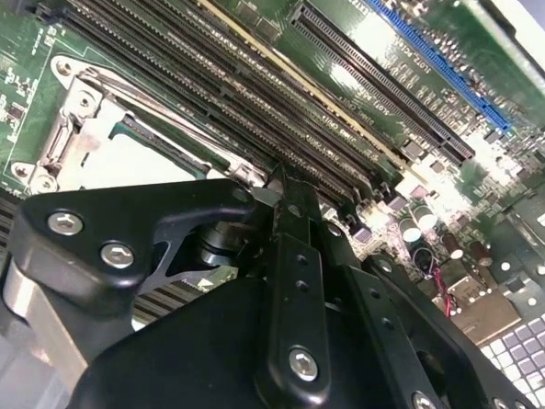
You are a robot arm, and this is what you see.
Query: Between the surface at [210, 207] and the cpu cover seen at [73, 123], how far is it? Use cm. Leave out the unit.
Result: 8.4
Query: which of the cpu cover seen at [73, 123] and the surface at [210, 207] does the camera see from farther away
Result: cpu cover seen at [73, 123]
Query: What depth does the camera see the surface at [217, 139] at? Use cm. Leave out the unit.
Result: 15.2
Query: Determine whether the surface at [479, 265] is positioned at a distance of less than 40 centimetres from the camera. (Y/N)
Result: Y
